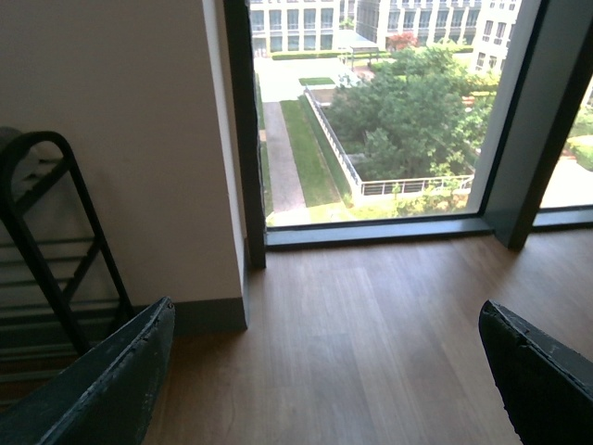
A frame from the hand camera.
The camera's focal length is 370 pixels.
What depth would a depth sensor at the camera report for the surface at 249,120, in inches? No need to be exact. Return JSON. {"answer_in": 33}
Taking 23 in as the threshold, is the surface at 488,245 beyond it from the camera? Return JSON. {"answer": true}
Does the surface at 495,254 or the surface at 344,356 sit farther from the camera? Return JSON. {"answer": "surface at 495,254"}
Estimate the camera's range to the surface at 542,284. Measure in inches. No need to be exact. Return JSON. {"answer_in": 40}
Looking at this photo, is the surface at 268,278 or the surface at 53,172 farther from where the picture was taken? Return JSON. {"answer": "surface at 268,278"}
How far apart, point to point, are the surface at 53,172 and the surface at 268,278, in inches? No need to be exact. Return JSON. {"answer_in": 25}
